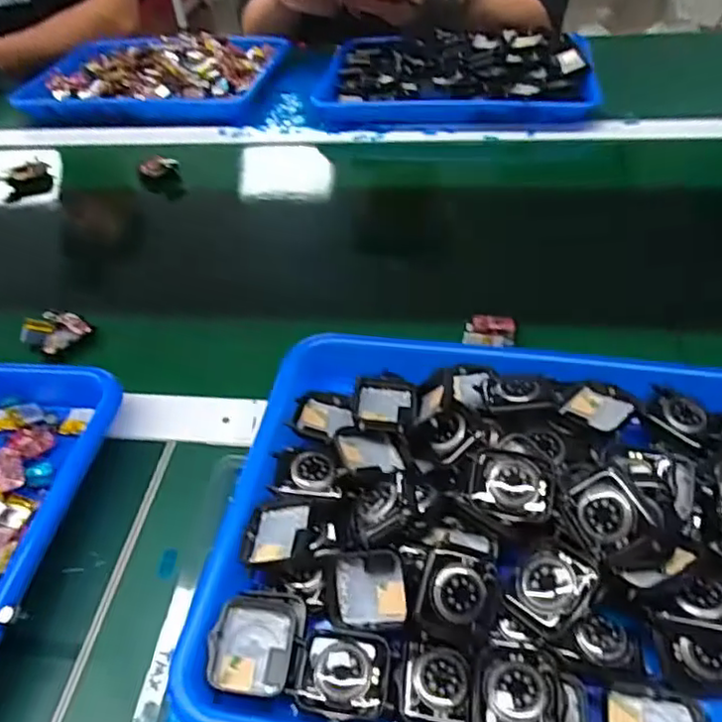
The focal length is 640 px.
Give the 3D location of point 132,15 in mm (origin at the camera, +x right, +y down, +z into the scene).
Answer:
(-380, -575, 1069)

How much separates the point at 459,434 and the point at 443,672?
123 mm

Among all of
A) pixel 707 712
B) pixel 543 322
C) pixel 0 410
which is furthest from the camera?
pixel 543 322

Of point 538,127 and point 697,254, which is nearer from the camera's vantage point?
point 538,127

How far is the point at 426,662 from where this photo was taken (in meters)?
0.29

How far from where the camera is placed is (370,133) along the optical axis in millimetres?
737

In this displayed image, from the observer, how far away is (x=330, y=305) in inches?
42.89

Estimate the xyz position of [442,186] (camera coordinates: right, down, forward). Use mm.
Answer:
(145, -308, 1137)

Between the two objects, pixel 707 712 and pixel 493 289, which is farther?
pixel 493 289

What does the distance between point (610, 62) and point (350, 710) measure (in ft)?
3.65

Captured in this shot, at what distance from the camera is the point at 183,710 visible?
275mm

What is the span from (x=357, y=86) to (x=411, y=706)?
2.292 ft

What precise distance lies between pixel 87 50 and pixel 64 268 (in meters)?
0.57

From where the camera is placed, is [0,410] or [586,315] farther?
[586,315]

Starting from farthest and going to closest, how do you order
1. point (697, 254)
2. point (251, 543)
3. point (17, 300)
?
point (17, 300), point (697, 254), point (251, 543)

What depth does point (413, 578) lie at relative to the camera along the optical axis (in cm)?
30.4

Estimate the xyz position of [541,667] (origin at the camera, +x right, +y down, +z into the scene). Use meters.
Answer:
(0.078, 0.133, 0.278)

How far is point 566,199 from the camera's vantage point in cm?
108.6

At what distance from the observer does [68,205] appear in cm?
138.2

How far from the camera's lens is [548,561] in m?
0.30

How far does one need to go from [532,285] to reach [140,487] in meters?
0.86

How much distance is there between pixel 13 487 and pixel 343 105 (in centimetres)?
56.6

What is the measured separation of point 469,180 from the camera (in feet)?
3.68
